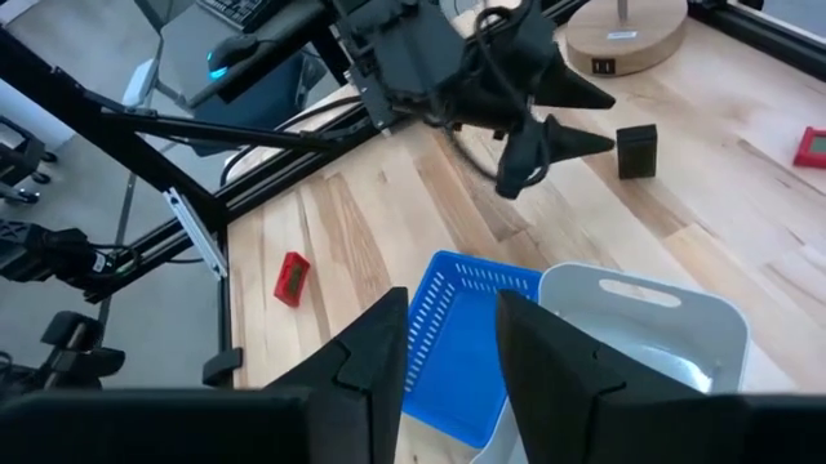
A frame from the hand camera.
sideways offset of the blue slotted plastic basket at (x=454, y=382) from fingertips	0.029 m to the right
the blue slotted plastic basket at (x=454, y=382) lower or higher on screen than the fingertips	lower
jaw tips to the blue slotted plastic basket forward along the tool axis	0.232 m
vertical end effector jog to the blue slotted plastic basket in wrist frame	0.220 m down
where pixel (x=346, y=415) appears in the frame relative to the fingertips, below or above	below
